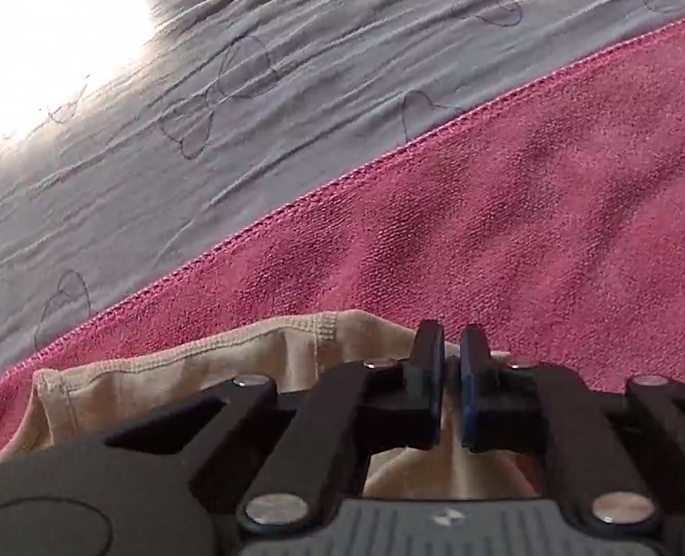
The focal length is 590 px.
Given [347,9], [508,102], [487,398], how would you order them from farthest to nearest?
[347,9], [508,102], [487,398]

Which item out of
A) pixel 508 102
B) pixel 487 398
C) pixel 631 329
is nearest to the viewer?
pixel 487 398

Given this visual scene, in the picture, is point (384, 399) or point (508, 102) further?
point (508, 102)

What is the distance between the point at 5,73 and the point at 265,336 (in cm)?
21.8

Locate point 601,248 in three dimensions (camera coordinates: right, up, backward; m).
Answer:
(0.081, 0.008, -0.173)

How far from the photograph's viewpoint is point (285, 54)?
225 millimetres

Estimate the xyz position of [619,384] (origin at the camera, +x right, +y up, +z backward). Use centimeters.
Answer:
(7.9, -3.3, -15.6)

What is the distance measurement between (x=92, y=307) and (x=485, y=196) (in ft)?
0.479

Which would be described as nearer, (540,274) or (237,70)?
(540,274)

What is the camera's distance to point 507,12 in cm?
21.4

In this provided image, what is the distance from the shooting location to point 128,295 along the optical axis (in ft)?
0.665

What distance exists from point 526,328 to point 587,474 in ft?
0.353

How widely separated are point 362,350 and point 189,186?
9.4 centimetres

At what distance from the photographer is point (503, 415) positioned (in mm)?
97

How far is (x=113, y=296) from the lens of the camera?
20.4cm

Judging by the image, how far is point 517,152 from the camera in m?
0.188

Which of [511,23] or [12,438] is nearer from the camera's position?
[12,438]

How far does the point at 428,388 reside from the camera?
0.106 metres

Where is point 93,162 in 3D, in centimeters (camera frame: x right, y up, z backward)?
(-10.5, 4.4, -22.7)

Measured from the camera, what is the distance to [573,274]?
172 millimetres

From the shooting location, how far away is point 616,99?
188 mm

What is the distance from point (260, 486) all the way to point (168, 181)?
166 mm

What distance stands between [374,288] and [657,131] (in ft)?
0.374
